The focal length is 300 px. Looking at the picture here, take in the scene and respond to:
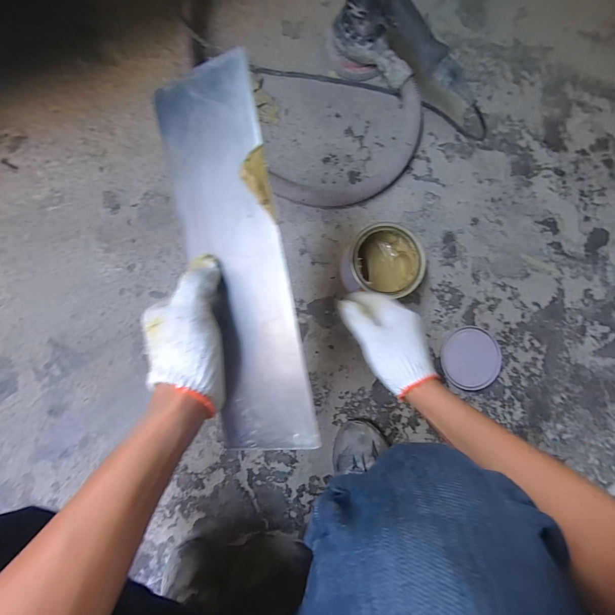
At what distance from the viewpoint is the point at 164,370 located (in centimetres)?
24.1

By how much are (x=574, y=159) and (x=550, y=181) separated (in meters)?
0.080

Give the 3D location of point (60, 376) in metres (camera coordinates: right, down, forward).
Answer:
(-0.450, 0.125, 0.553)

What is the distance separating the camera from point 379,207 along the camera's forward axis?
62.7 cm

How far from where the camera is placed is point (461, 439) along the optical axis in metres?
0.316

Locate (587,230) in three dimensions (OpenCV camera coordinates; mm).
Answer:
(614, -170, 667)

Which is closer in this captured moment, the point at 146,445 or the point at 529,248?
the point at 146,445

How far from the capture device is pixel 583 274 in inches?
25.86

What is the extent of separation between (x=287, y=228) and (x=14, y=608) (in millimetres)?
555

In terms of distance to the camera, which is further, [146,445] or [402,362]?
[402,362]

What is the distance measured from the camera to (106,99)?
0.588m

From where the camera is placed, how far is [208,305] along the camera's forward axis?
25.4 cm

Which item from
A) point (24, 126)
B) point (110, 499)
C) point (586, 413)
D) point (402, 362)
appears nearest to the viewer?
point (110, 499)

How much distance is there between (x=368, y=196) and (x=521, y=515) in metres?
0.560

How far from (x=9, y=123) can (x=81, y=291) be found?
34.6 cm

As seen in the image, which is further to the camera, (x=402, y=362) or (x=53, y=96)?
(x=53, y=96)

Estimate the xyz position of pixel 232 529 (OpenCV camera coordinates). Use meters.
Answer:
(-0.135, 0.399, 0.547)

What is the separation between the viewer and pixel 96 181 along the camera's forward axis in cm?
58.0

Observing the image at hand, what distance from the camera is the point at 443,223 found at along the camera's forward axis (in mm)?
634

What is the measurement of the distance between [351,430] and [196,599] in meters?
0.350

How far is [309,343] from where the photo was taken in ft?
1.948

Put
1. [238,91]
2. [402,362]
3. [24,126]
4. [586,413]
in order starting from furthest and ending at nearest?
[586,413], [24,126], [402,362], [238,91]

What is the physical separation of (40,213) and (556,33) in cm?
115.9
